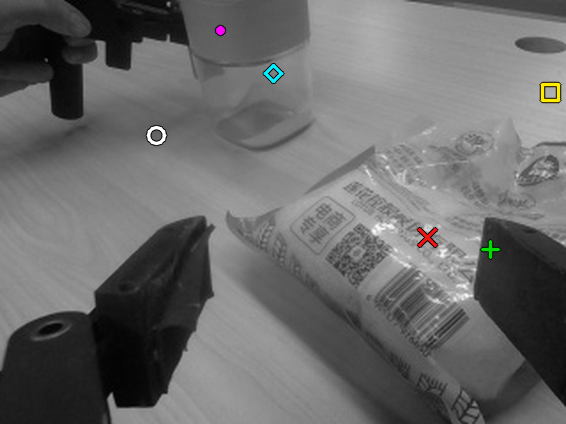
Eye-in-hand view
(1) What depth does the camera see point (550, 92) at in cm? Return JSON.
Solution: {"value_cm": 31.6}
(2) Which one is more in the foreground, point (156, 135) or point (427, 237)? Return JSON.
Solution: {"value": "point (427, 237)"}
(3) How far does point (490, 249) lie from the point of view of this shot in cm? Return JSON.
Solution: {"value_cm": 9.3}
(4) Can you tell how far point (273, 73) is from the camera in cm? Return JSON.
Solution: {"value_cm": 25.9}
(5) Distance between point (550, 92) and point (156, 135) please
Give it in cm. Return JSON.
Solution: {"value_cm": 33.9}
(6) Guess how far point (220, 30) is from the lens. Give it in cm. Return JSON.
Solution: {"value_cm": 23.6}
